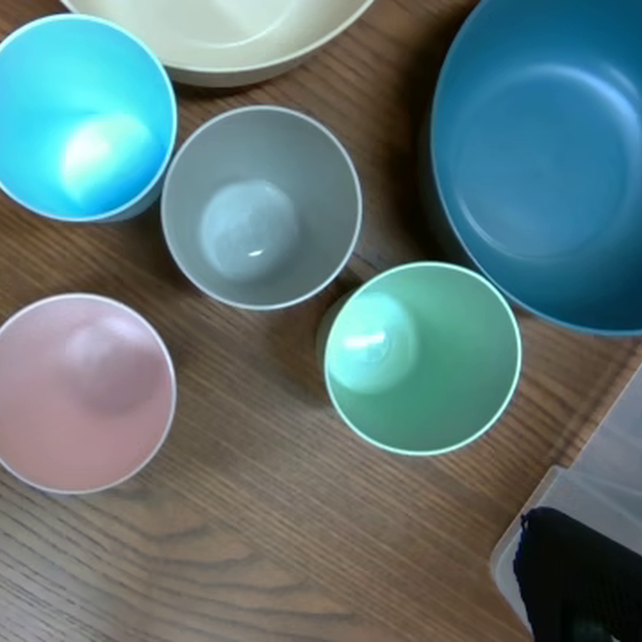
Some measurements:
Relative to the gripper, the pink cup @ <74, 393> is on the left.
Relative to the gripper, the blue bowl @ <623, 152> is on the right.
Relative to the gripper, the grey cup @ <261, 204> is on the right.
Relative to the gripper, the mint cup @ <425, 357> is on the right.
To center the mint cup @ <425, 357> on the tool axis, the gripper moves 10 centimeters to the right and 8 centimeters down.
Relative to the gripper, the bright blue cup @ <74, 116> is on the left.
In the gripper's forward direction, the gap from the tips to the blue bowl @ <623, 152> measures 25 centimeters.
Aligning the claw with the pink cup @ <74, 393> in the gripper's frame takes 8 centimeters to the left and 9 centimeters down.
